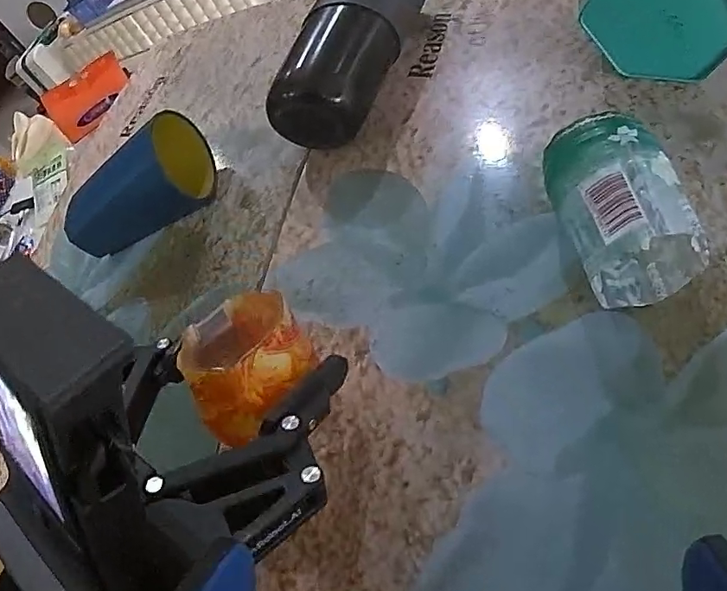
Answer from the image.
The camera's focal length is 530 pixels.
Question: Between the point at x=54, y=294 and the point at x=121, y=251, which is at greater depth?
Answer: the point at x=121, y=251

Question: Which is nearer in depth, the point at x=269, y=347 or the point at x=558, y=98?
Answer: the point at x=269, y=347

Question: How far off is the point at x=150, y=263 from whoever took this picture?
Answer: 15.1 in

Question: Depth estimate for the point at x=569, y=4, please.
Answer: 14.3 in

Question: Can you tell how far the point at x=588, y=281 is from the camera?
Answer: 9.9 in

